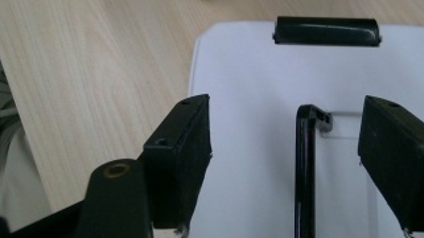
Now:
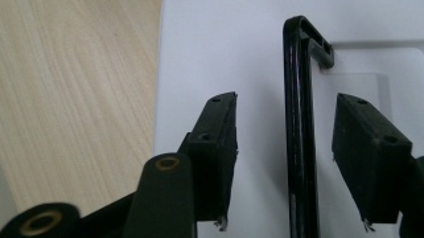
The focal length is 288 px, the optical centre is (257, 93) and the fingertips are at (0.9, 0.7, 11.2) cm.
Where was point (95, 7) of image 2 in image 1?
[131, 56]
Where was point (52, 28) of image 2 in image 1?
[93, 72]
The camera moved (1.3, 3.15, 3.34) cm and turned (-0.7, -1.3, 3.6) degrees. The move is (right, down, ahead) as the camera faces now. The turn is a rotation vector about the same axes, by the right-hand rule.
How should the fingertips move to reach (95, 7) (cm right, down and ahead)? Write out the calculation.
In image 1: (131, 56)
Lens distortion: small
Without the rotation = (131, 56) rotated by (0.7, 1.3, -3.6) degrees = (136, 61)
Parallax in y = 61 − 7 = 54 px
Pixels from centre = 61 − 93 = -32 px
Depth = (focal length × move down − pixels from centre × move ahead) / parallax = (288 × 3.15 − (-32) × 3.34) / 54 = (907.2 − (-106.88)) / 54 = 1014.08 / 54 = 18.8 cm
Right of the camera = (x − centre x) × depth / focal length = (95 − 257) × 18.8 / 288 = -10.6 cm
Down from the camera = (y − centre y) × depth / focal length = (7 − 93) × 18.8 / 288 = -5.6 cm
From the fingertips = (right, down, depth) − fingertips = (-10.6, -5.6, 18.8) − (0.9, 0.7, 11.2) = (-11.5, -6.3, 7.6) cm
Between the fingers? no
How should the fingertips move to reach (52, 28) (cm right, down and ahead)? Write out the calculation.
In image 1: (93, 72)
Lens distortion: small
Without the rotation = (93, 72) rotated by (0.7, 1.3, -3.6) degrees = (100, 79)
Parallax in y = 79 − 28 = 51 px
Pixels from centre = 79 − 93 = -14 px
Depth = (focal length × move down − pixels from centre × move ahead) / parallax = (288 × 3.15 − (-14) × 3.34) / 51 = (907.2 − (-46.76)) / 51 = 953.96 / 51 = 18.7 cm
Right of the camera ≈ -13.5 cm
Down from the camera ≈ -4.3 cm
From the fingertips = (right, down, depth) − fingertips = (-13.5, -4.3, 18.7) − (0.9, 0.7, 11.2) = (-14.4, -5.0, 7.5) cm
Between the fingers? no
